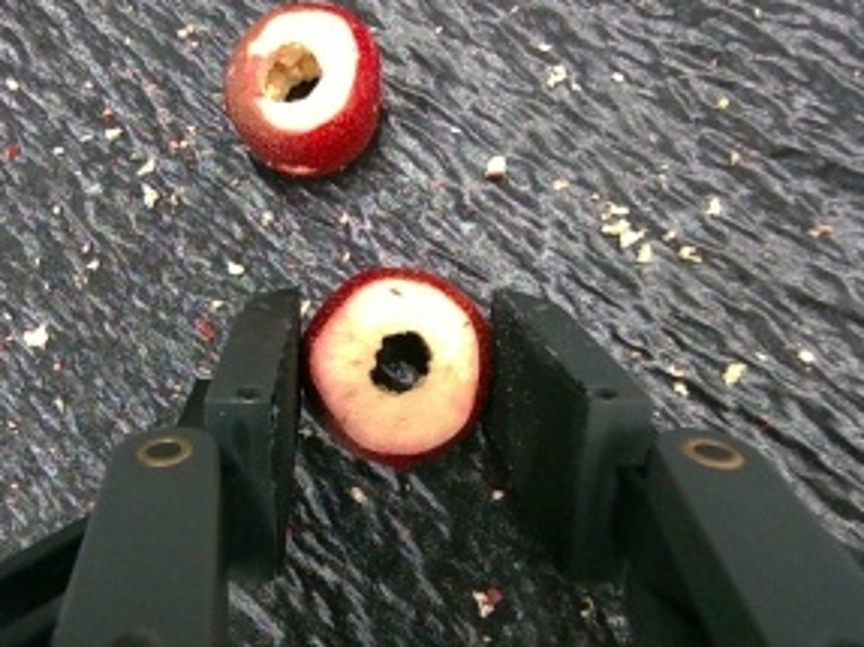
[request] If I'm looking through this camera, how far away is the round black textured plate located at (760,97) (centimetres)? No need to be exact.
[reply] Around 11 centimetres.
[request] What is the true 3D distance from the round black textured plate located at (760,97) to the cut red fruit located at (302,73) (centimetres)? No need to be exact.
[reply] Estimated: 8 centimetres.
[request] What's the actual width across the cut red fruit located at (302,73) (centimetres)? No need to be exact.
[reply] Around 3 centimetres across.
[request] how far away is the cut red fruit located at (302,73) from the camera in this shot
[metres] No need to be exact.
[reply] Depth: 0.12 metres.
